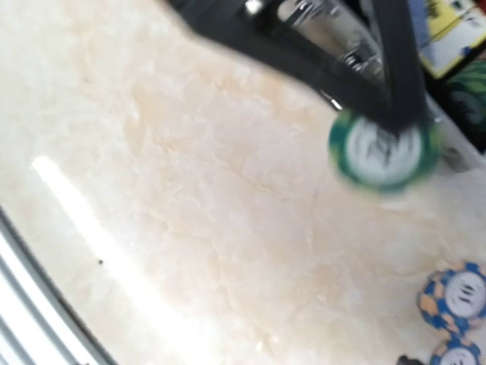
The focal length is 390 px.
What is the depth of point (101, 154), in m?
0.256
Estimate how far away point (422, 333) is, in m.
0.234
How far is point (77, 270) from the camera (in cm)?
24.8
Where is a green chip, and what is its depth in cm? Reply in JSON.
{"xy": [382, 163], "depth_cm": 13.2}
